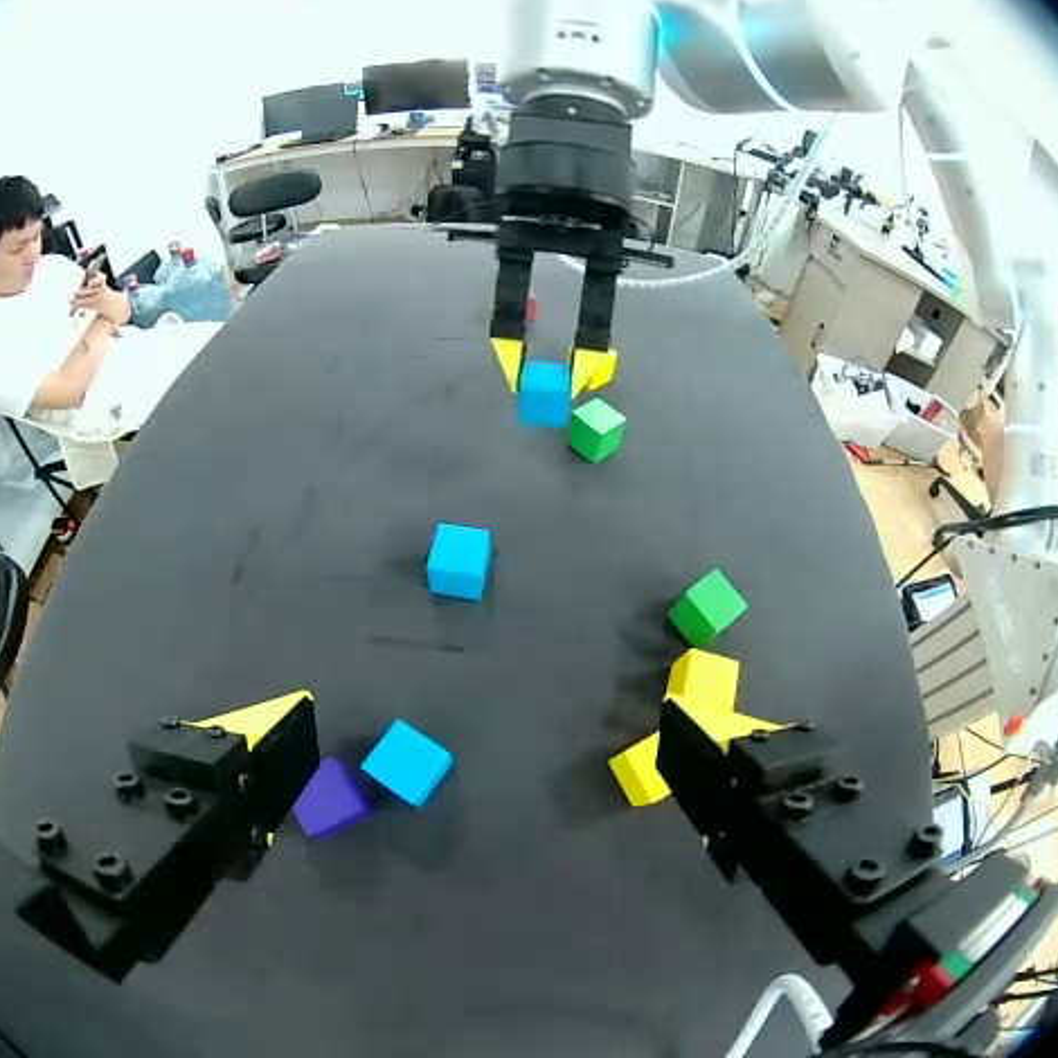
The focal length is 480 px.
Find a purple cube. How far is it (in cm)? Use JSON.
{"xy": [332, 800], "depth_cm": 18.0}
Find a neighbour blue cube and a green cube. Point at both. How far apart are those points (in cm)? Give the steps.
Neighbour blue cube: at (545, 381), depth: about 28.0 cm
Green cube: at (712, 602), depth: about 24.2 cm
Offset across the image: about 15.9 cm
Depth offset = 28.0 - 24.2 = 3.8 cm
Distance = sqrt(offset across the image^2 + depth offset^2) = sqrt(15.9^2 + 3.8^2) = 16.3 cm
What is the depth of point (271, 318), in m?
0.473
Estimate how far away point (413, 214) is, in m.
2.503
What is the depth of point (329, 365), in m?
0.411
